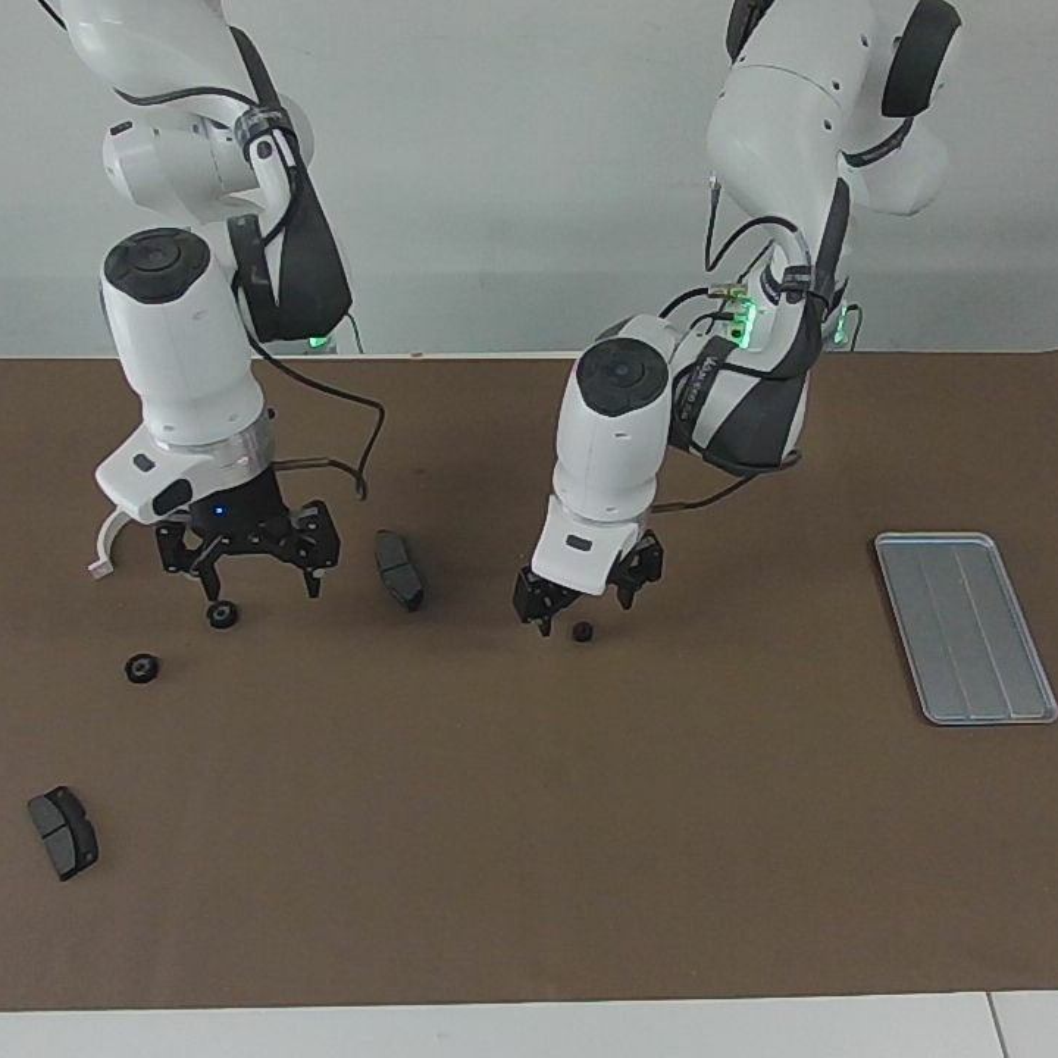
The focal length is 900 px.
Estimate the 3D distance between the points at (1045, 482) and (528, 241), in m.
1.113
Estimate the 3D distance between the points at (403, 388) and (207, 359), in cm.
60.0
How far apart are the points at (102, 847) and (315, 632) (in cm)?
28.6
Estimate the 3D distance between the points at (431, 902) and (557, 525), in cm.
36.9
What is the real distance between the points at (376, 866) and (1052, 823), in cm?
65.4
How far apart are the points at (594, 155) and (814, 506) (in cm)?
92.6
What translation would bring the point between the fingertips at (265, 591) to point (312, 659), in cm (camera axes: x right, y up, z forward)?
1.2, -8.1, 12.8
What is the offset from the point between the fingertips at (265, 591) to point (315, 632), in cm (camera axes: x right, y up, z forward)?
1.0, -5.5, 15.0
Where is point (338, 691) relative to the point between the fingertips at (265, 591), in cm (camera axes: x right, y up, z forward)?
4.5, -11.2, 10.5
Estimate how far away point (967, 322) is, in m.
2.071
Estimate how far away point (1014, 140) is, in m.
1.704
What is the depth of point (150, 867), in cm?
83.8
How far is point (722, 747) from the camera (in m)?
0.918
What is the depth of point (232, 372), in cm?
63.6
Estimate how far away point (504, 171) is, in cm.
170.8
